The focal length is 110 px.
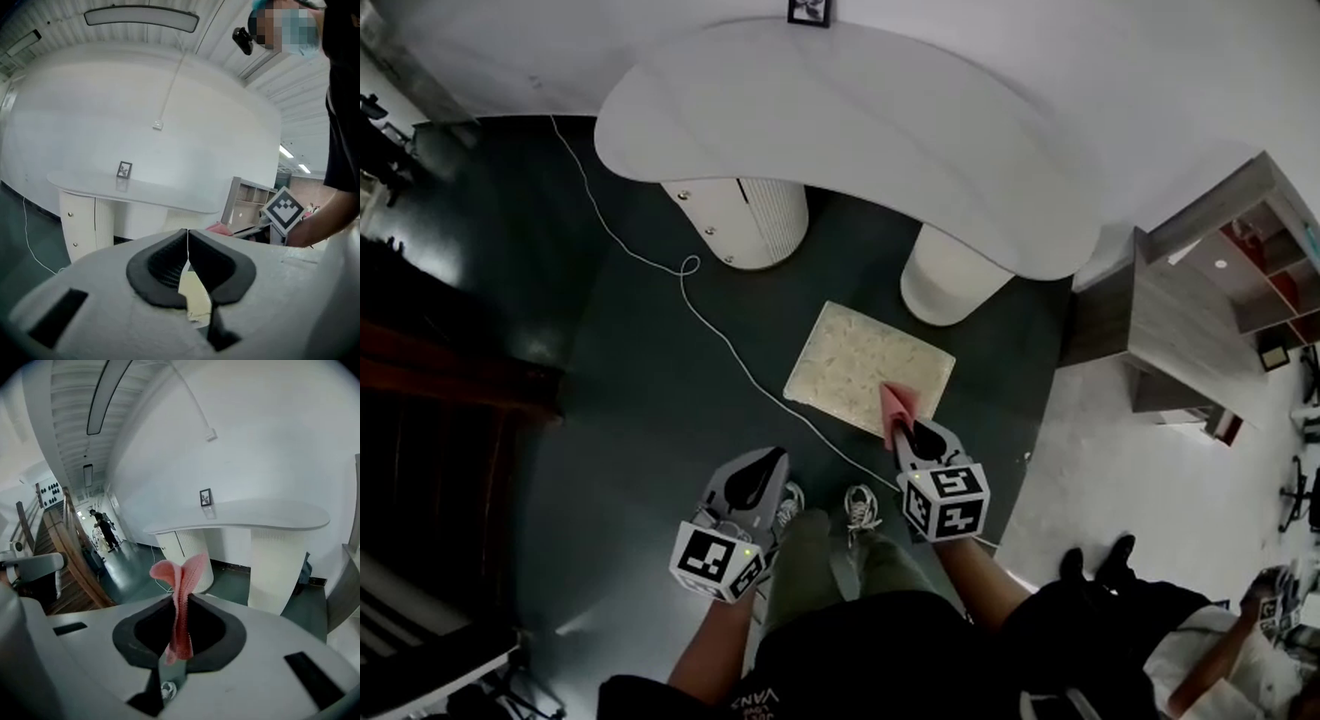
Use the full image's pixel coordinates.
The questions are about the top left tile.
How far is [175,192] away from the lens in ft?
3.096

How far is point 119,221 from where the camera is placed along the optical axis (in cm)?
100.0

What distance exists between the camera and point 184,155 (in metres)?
1.050

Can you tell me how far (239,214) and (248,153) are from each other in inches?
33.14

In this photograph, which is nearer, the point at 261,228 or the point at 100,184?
the point at 261,228

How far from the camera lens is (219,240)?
3.21 inches

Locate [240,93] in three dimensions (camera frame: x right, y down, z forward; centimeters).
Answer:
(84.6, -123.9, 110.9)

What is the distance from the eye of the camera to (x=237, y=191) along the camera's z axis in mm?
1101

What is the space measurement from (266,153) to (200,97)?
1.254 meters

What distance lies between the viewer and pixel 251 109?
3.845ft

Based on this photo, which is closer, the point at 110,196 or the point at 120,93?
the point at 110,196

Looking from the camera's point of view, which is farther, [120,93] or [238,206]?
[238,206]

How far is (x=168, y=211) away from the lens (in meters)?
0.707

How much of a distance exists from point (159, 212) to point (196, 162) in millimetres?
643

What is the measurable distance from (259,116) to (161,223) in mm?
2016

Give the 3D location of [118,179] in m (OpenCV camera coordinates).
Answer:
(-0.516, -0.002, 0.829)

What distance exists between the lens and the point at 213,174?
1.140 metres

